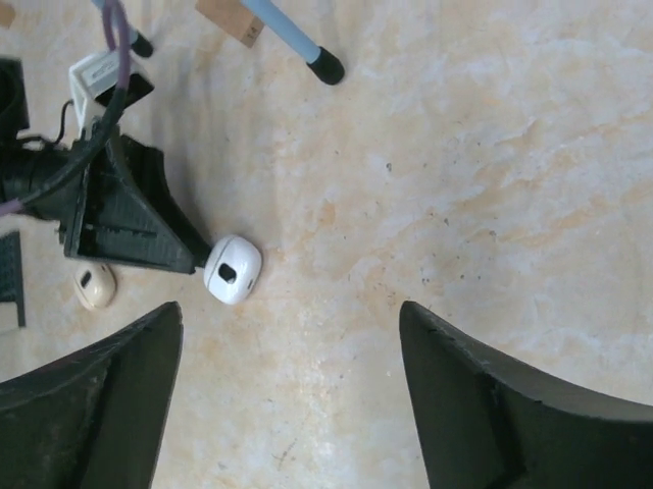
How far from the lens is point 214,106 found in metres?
0.400

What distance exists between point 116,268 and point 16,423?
0.429 meters

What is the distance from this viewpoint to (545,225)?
26.5 centimetres

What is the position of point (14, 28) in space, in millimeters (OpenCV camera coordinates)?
(-445, -310, 600)

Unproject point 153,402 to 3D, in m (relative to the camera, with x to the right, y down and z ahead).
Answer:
(-0.050, 0.046, 0.123)

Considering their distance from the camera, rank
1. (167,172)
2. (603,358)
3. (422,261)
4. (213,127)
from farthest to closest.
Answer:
1. (167,172)
2. (213,127)
3. (422,261)
4. (603,358)

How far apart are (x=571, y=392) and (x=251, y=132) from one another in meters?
0.340

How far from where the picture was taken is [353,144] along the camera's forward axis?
32.9 cm

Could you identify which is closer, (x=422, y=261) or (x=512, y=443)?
(x=512, y=443)

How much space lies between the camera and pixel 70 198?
29.9 cm

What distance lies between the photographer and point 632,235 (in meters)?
0.245

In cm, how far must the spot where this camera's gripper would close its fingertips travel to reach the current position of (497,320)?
17.3

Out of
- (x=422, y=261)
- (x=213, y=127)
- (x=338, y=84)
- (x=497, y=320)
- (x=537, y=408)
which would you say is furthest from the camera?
(x=213, y=127)

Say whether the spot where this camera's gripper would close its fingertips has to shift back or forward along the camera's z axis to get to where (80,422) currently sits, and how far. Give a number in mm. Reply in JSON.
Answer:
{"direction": "back", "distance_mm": 68}

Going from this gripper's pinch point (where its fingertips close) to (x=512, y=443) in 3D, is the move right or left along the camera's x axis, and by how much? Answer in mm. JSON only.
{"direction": "right", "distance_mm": 45}

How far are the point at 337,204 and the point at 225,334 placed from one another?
0.491 ft

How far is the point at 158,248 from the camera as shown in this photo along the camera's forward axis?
12.12 inches

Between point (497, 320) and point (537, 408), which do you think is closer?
point (537, 408)

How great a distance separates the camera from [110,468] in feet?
0.311

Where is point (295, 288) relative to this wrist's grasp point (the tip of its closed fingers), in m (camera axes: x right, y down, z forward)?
(-0.013, 0.013, 0.196)

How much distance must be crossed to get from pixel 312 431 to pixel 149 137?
323 millimetres

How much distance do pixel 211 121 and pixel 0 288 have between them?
39.3 cm

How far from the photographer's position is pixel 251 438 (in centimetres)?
35.5

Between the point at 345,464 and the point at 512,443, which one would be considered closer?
the point at 512,443

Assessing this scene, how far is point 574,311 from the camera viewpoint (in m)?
0.255

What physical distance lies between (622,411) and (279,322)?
299 millimetres

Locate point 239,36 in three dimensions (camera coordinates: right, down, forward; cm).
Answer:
(-7.5, -17.9, 37.4)
